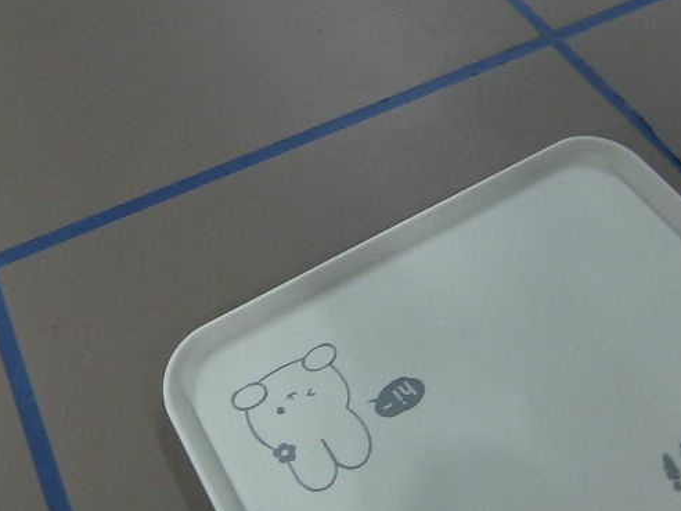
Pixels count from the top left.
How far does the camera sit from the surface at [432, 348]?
~33.8 cm

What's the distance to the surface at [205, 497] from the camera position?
~29.8 cm

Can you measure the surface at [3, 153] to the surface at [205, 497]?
~24.8 cm

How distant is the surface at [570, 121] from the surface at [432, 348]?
~18.6 cm

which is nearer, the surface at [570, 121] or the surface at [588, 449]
the surface at [588, 449]

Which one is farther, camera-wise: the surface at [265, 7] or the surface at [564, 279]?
the surface at [265, 7]

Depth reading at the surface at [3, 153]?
~39.0 cm

